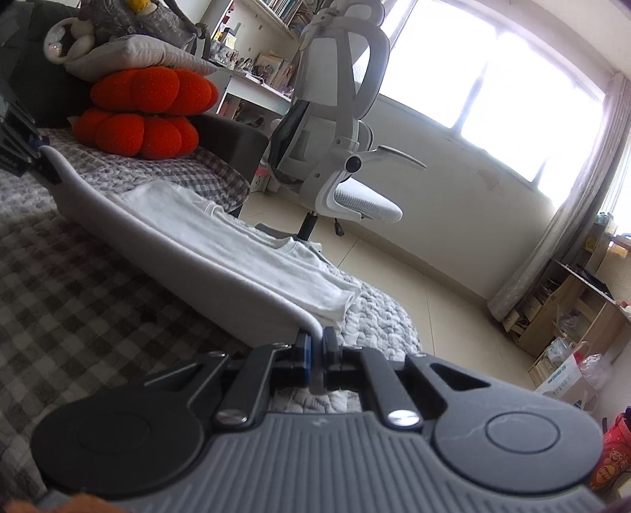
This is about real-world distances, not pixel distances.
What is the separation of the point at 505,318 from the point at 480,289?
336 millimetres

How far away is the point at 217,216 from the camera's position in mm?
454

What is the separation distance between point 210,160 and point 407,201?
1.704 meters

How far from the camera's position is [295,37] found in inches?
68.51

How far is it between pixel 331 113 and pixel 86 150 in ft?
2.316

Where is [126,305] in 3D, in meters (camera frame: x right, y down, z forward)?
(-0.170, 0.039, 0.219)

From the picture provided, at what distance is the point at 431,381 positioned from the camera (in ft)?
0.224

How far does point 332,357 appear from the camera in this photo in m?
0.101

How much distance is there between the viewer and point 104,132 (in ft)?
1.638

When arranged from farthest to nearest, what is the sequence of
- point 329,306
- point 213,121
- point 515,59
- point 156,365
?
point 515,59 → point 213,121 → point 329,306 → point 156,365

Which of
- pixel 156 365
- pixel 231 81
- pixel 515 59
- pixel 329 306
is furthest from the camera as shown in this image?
pixel 515 59

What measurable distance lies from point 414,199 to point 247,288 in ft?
7.194

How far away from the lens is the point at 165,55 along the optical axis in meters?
0.542

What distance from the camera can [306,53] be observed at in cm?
84.8

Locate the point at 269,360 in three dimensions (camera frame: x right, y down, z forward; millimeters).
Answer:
(-15, 31, 87)

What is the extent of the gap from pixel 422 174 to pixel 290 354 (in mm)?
2234

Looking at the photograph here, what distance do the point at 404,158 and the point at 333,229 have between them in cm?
133.7

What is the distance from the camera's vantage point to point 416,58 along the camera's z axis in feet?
6.007

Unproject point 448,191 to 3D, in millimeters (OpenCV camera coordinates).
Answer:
(999, -530, 2035)

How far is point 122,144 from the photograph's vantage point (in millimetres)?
526

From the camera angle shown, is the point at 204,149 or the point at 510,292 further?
the point at 510,292

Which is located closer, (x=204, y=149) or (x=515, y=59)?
(x=204, y=149)

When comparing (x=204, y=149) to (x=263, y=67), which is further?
(x=263, y=67)
